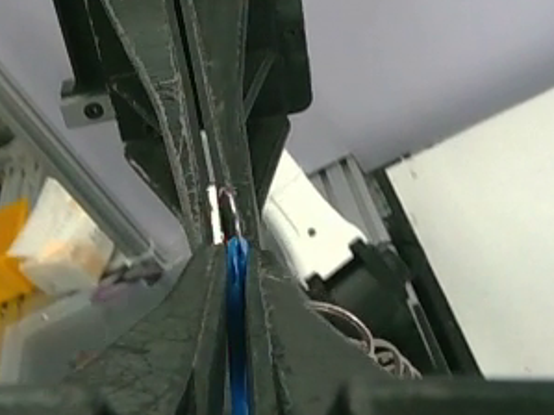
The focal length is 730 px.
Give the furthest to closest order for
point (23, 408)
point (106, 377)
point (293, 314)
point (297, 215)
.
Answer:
point (297, 215) → point (293, 314) → point (106, 377) → point (23, 408)

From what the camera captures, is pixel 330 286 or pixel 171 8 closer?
pixel 171 8

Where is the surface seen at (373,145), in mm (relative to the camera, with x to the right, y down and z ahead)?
(121, -79, 924)

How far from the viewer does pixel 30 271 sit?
3.213 feet

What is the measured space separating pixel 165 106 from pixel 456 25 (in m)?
0.73

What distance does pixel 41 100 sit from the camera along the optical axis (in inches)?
30.81

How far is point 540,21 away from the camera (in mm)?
848

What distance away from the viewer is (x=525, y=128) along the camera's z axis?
83.3cm

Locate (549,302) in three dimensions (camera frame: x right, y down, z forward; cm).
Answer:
(24.8, 8.7, 67.8)

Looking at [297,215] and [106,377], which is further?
[297,215]

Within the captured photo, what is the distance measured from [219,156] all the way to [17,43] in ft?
2.13

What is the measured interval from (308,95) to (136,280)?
0.75 meters

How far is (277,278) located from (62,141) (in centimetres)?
74.2

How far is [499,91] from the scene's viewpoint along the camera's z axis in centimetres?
90.3

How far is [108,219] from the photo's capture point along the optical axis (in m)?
0.89

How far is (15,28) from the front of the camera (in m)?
0.73

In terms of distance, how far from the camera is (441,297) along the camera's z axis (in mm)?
733

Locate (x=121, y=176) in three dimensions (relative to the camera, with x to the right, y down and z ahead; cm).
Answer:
(-18.6, -3.7, 86.6)

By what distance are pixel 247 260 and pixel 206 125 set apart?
0.04 meters

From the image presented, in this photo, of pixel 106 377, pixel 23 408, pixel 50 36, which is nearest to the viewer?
pixel 23 408

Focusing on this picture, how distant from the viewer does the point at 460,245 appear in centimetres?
76.5

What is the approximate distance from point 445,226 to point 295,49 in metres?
0.60

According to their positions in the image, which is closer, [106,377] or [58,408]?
[58,408]
